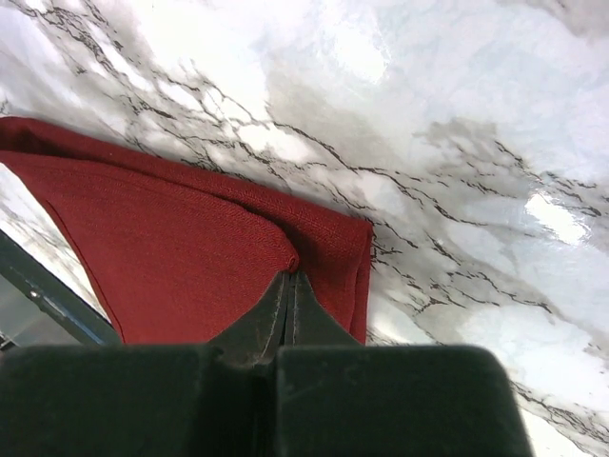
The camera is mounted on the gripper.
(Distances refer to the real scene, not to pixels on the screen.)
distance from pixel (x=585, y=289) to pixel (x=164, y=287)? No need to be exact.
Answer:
24 centimetres
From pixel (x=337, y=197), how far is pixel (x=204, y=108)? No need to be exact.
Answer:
7 centimetres
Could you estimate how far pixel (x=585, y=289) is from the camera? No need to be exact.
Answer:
12 centimetres
